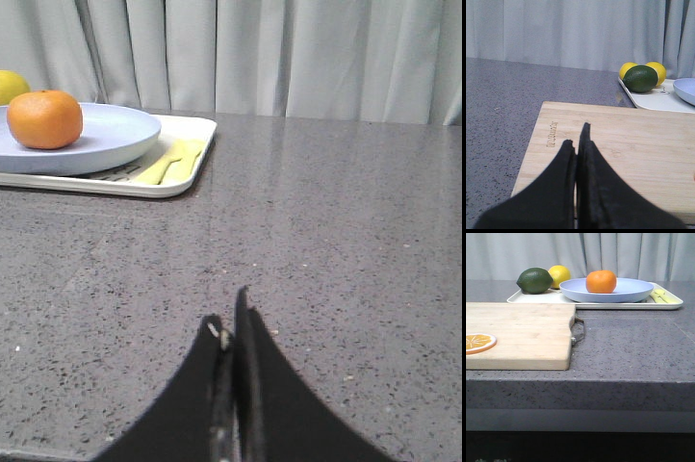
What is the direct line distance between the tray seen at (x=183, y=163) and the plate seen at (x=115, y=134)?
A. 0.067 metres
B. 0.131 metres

B. 0.131 metres

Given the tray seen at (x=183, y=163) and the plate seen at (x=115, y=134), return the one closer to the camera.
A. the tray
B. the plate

A. the tray

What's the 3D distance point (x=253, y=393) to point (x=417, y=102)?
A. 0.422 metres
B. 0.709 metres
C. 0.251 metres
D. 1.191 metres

B. 0.709 metres

